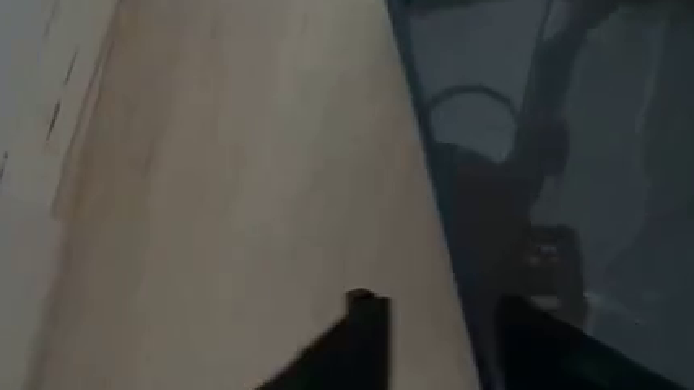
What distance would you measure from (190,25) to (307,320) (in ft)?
0.317

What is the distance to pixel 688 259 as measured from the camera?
14.4cm

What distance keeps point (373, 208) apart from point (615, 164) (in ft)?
0.239

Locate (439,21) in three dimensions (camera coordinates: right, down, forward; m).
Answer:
(0.028, -0.050, 0.155)

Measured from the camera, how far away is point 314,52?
0.543 feet

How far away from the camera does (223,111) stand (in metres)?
0.167

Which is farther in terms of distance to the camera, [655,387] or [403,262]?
[403,262]

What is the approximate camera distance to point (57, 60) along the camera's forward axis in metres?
0.171

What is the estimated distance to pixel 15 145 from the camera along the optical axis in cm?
17.0

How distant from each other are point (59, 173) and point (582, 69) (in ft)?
0.521

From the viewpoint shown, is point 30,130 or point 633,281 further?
point 30,130

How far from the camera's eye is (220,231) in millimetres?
166

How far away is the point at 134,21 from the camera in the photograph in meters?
0.169

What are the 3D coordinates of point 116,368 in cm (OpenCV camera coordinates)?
(-7.1, 5.4, 16.7)

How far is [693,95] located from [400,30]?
88mm

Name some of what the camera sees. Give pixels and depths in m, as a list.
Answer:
- basket [662,179]: 0.145 m

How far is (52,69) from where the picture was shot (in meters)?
0.171

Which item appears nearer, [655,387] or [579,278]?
[655,387]
